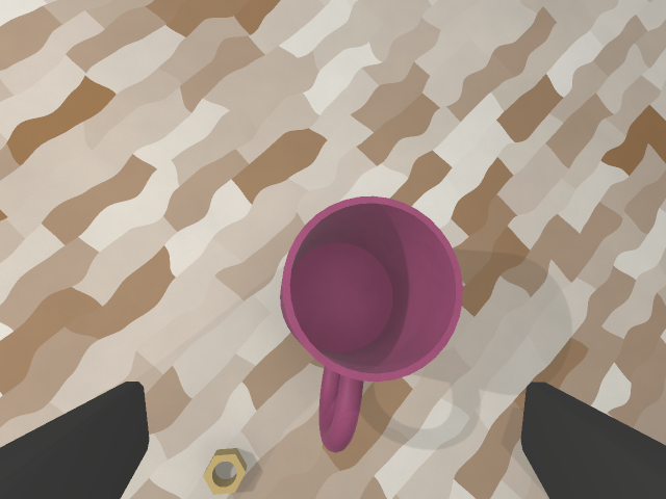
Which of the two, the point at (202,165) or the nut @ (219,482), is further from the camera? The point at (202,165) is the farther one.
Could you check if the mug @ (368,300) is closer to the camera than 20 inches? Yes.
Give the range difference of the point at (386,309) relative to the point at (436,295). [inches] Close to 2.5 inches.
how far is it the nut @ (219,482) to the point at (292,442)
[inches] Looks like 1.7 inches.
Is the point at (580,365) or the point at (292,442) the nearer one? I'd say the point at (292,442).
